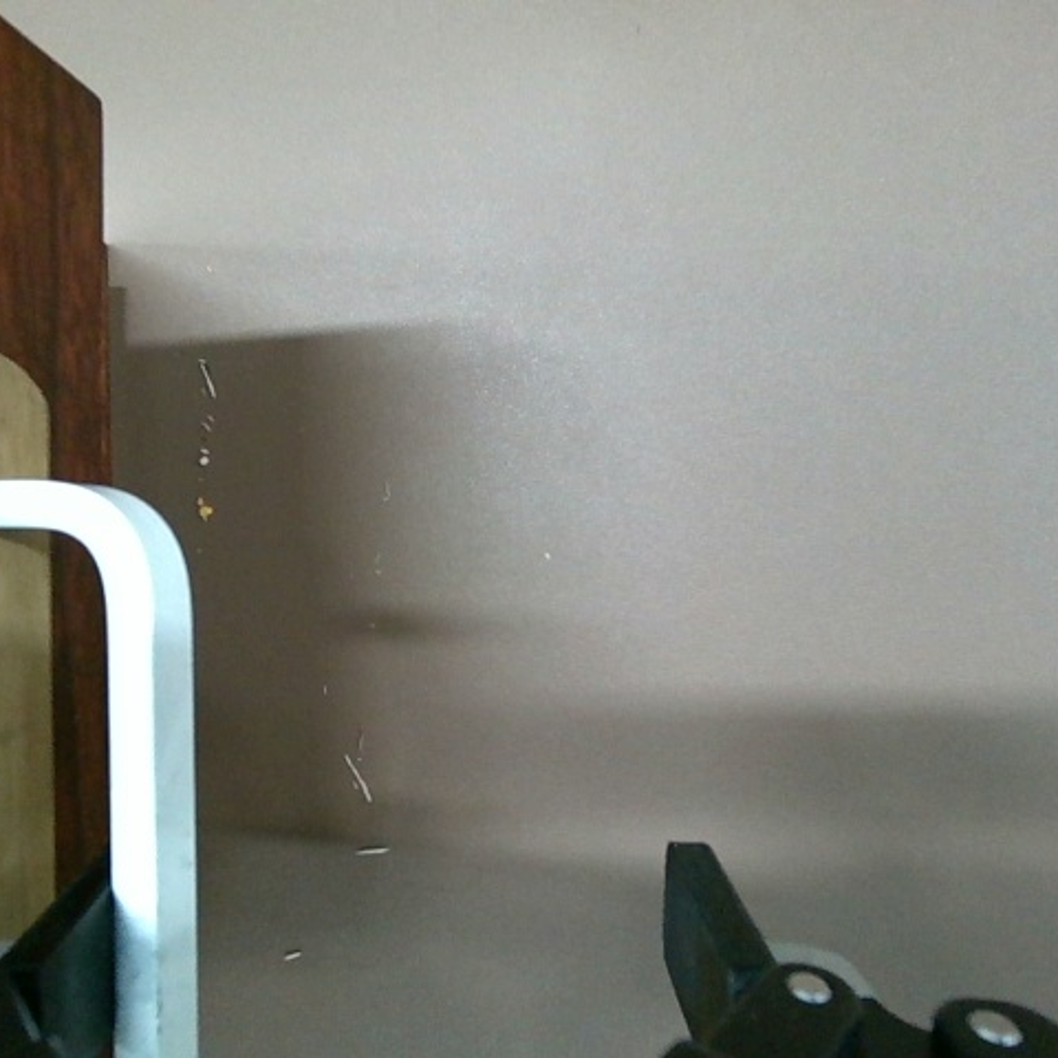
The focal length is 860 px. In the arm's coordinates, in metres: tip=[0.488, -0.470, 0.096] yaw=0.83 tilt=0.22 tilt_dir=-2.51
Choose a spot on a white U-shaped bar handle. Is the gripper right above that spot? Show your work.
White U-shaped bar handle: at (133, 728)
Going straight down, the gripper lands at: (511, 721)
Offset right in the image ≈ -0.030 m
Offset up in the image ≈ 0.037 m
Image right, in the arm's axes = (cos(yaw), sin(yaw)) = (cos(0.83), sin(0.83)) = (0.675, 0.738)
Image up, in the arm's axes = (-sin(yaw), cos(yaw)) = (-0.738, 0.675)
Move = offset right * image right + offset up * image up = -0.030 * (0.675, 0.738) + 0.037 * (-0.738, 0.675) = (-0.048, 0.003) m
Target = tip + move = (0.488, -0.470) + (-0.048, 0.003) = (0.440, -0.467) m
Length of the move = sqrt((-0.048)^2 + 0.003^2) = 0.048 m
Lined up (within 0.02 m)? 0.048 >= 0.02, so no
